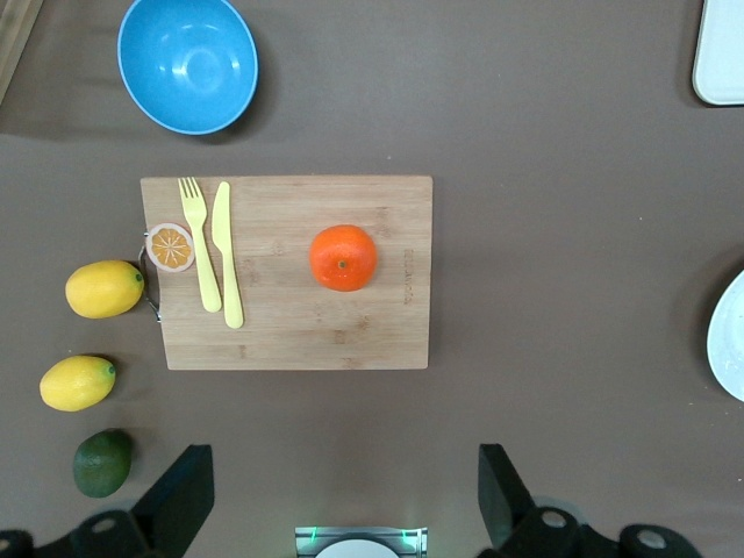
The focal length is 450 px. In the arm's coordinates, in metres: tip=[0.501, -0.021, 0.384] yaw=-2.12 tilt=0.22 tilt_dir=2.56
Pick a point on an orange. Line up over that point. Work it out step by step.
Orange: pixel (342, 250)
Where the gripper would land: (367, 247)
Error right in the image ≈ -0.027 m
Error up in the image ≈ 0.000 m
Image right, in the arm's axes = (cos(yaw), sin(yaw)) = (cos(-2.12), sin(-2.12)) = (-0.522, -0.853)
Image up, in the arm's axes = (-sin(yaw), cos(yaw)) = (0.853, -0.522)
Move = error right × image right + error up × image up = -0.027 × (-0.522, -0.853) + 0.000 × (0.853, -0.522) = (0.014, 0.023) m
Target = tip + move = (0.501, -0.021) + (0.014, 0.023) = (0.515, 0.002) m
Distance to move = √(0.014² + 0.023²) = 0.027 m
Lined up already (within 0.02 m)? 0.027 ≥ 0.02, so no
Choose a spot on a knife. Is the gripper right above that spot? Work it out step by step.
Knife: pixel (221, 212)
Where the gripper would land: (367, 247)
Error right in the image ≈ -0.166 m
Error up in the image ≈ 0.036 m
Image right, in the arm's axes = (cos(yaw), sin(yaw)) = (cos(-2.12), sin(-2.12)) = (-0.522, -0.853)
Image up, in the arm's axes = (-sin(yaw), cos(yaw)) = (0.853, -0.522)
Move = error right × image right + error up × image up = -0.166 × (-0.522, -0.853) + 0.036 × (0.853, -0.522) = (0.117, 0.123) m
Target = tip + move = (0.501, -0.021) + (0.117, 0.123) = (0.618, 0.102) m
Distance to move = √(0.117² + 0.123²) = 0.170 m
Lined up (within 0.02 m)? 0.170 ≥ 0.02, so no
